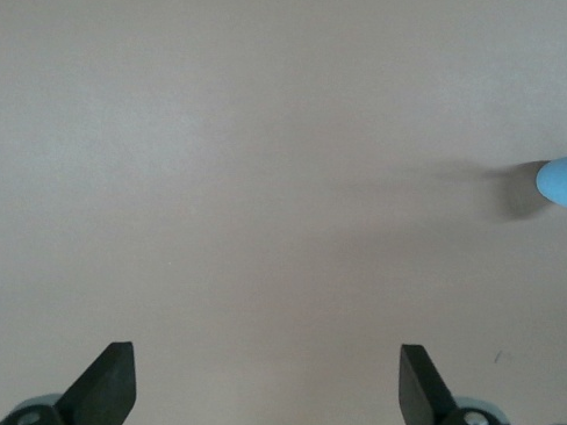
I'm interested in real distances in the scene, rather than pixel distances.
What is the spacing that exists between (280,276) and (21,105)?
42.2 cm

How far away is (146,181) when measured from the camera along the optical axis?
62.1 cm

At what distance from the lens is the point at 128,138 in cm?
61.4

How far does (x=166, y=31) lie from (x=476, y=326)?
0.60m

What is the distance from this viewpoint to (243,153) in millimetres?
616

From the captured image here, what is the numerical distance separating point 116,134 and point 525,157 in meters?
0.56

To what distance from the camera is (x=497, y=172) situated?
618mm

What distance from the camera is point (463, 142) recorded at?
61.3 cm

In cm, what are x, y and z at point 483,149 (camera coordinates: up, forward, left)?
(8.8, 61.4, -27.8)

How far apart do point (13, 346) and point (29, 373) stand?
0.04m

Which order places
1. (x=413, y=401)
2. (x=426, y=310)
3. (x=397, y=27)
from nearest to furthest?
(x=413, y=401) → (x=397, y=27) → (x=426, y=310)

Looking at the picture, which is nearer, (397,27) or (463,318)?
(397,27)

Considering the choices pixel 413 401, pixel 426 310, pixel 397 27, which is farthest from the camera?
pixel 426 310

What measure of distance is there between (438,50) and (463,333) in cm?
40.2

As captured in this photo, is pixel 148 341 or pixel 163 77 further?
pixel 148 341

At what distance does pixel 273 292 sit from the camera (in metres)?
0.64

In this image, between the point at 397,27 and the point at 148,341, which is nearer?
the point at 397,27

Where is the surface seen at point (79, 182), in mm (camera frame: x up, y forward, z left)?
(41, 621, 279)

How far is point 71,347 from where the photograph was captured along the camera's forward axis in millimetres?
651

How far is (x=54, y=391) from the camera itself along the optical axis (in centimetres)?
66.0

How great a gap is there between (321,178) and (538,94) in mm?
322

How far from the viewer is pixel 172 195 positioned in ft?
2.04

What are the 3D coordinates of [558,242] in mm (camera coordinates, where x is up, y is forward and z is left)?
(-42, 630, -393)
